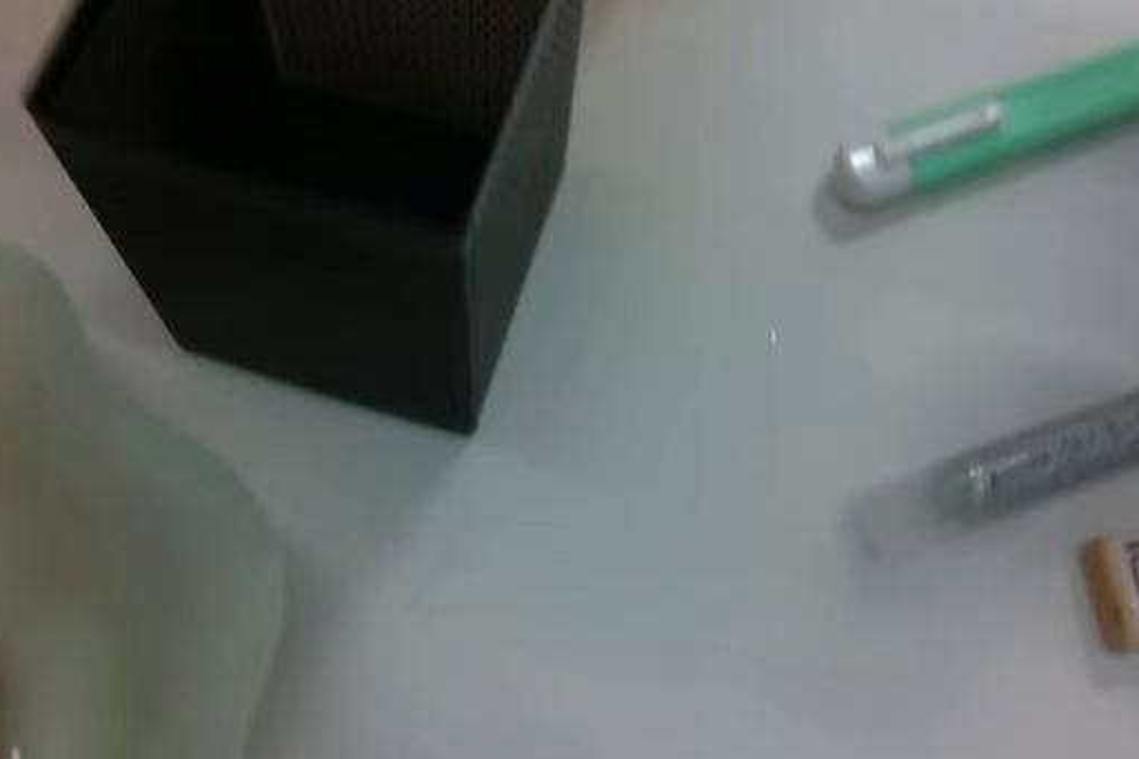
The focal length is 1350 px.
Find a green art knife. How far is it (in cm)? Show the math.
Location: (951, 143)
Edges: (988, 93), (1010, 160)
Apparent size = √((1010 - 988)² + (160 - 93)²) = 71 px
Physical size ≈ 1.6 cm
Distance from the camera = focal length · physical size / apparent size = 1350 · 1.6 / 71 = 30.4 cm
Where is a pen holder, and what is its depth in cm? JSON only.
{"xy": [300, 98], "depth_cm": 32.6}
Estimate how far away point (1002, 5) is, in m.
0.330
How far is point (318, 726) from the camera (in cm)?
27.7
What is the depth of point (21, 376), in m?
0.261
